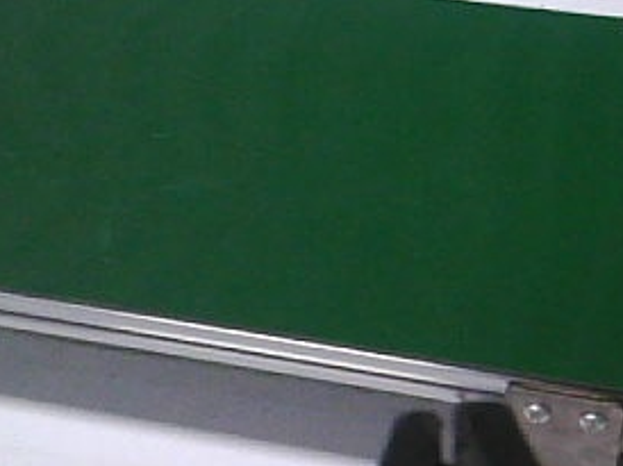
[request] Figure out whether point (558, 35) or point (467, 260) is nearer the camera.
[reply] Point (467, 260).
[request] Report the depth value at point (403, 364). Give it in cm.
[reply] 31.7 centimetres.
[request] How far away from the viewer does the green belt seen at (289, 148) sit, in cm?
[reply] 36.7 centimetres.
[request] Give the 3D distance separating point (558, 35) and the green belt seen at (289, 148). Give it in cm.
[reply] 10.3 centimetres.
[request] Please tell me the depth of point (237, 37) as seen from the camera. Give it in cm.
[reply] 40.0 centimetres.
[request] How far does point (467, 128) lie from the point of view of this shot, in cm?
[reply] 36.3 centimetres.
